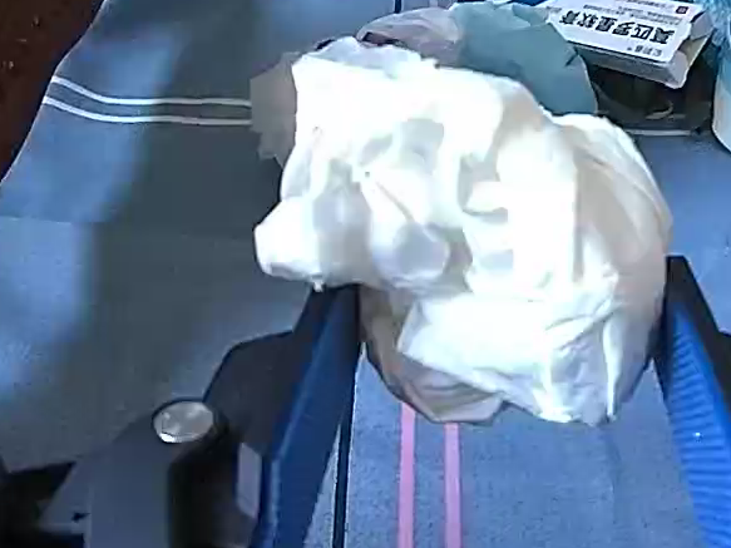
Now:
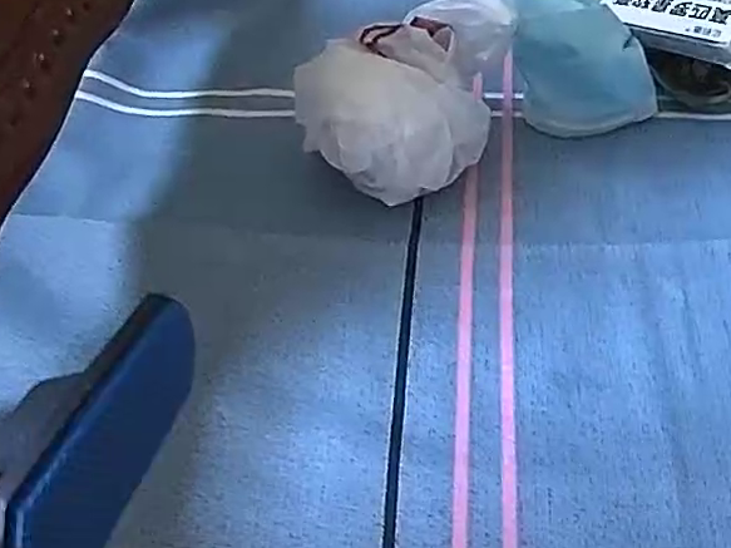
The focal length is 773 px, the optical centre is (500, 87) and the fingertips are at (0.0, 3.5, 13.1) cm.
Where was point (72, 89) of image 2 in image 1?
[39, 95]
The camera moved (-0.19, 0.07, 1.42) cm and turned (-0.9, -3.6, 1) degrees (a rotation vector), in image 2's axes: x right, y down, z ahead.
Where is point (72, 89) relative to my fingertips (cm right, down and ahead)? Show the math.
Same point in image 1: (39, 95)
Lens distortion: too large to triangulate
Depth by eye: about 25.2 cm
Right of the camera: about -15.7 cm
Down from the camera: about 0.1 cm
Offset = (right, down, depth) - fingertips = (-15.7, 0.1, 25.2) - (0.0, 3.5, 13.1) = (-15.7, -3.4, 12.1) cm
Would closing now pinch that exact spot? no
